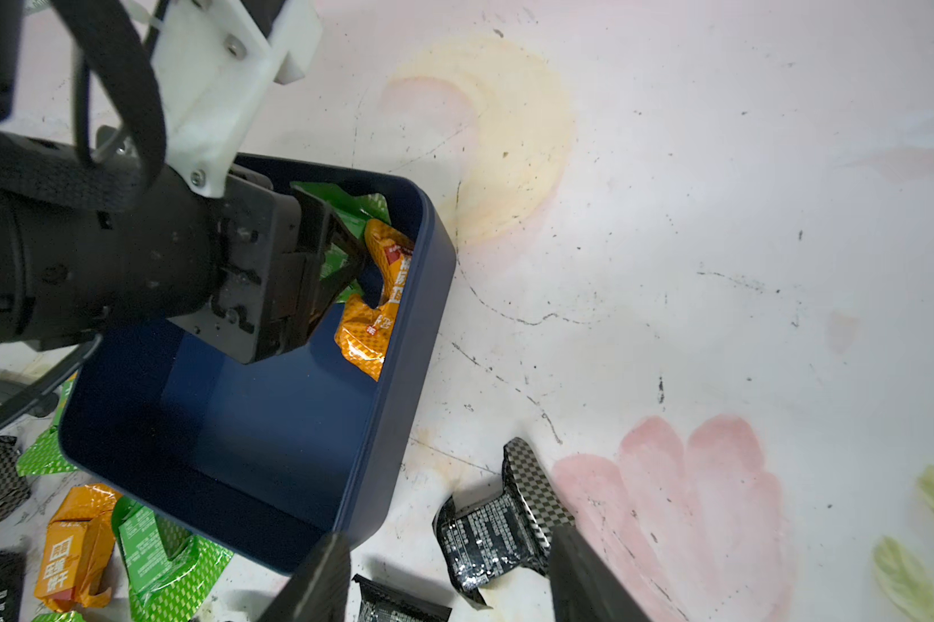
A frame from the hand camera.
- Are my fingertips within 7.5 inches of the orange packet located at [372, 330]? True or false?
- true
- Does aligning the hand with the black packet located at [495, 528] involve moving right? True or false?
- true
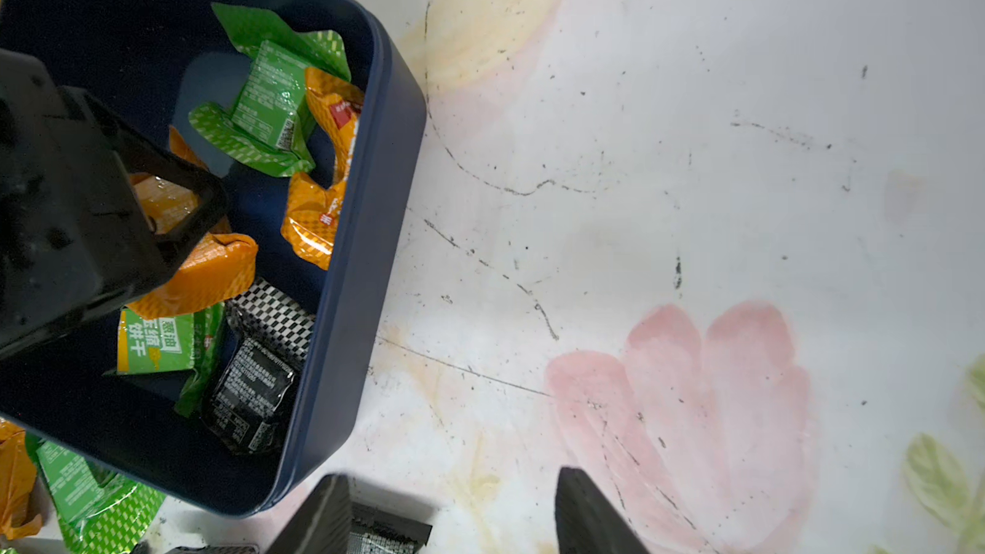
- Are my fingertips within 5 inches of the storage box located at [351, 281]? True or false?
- true
